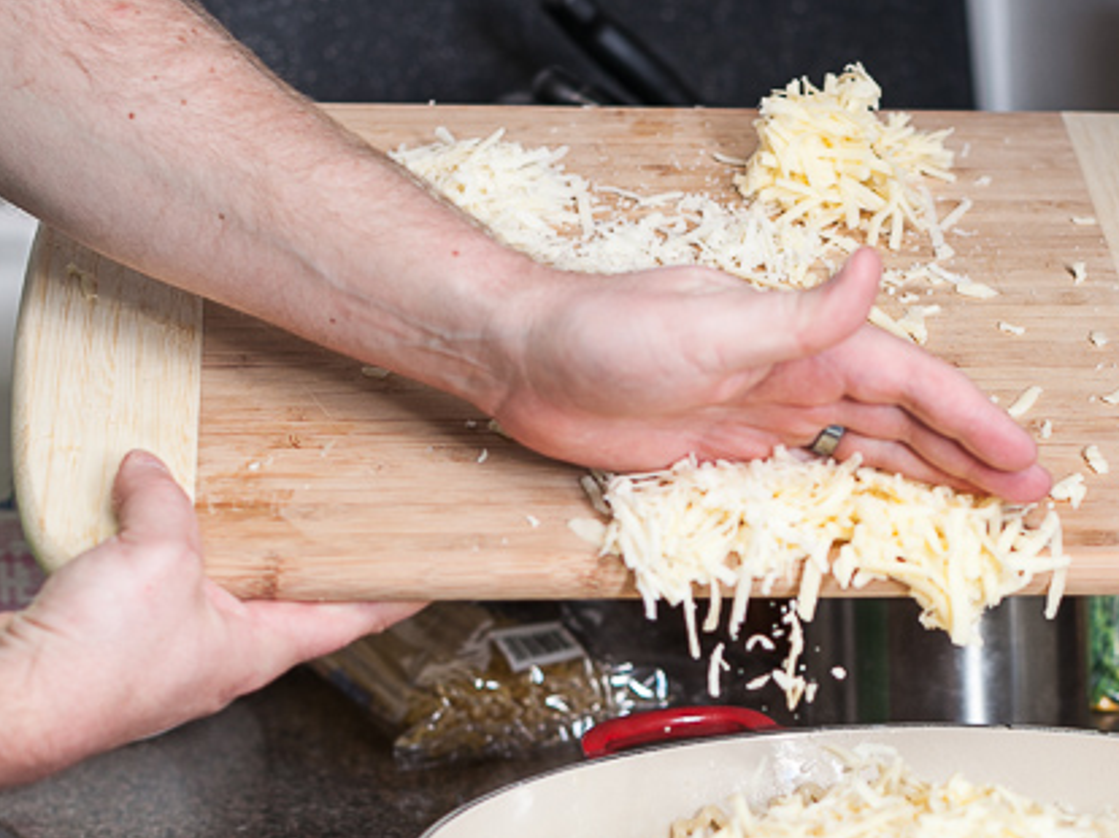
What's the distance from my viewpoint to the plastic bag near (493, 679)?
144.6 centimetres.

